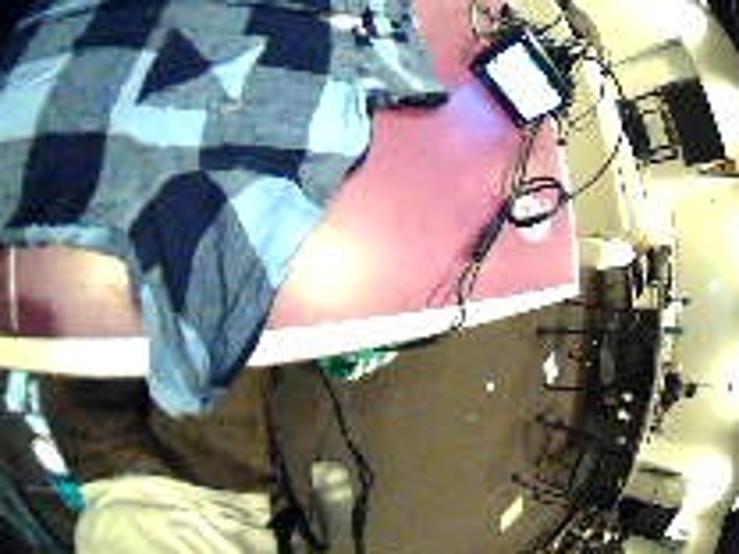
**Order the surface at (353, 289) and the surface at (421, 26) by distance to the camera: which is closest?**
The surface at (353, 289)

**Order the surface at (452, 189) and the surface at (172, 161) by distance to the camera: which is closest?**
The surface at (172, 161)

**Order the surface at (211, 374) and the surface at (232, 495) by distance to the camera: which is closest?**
The surface at (211, 374)

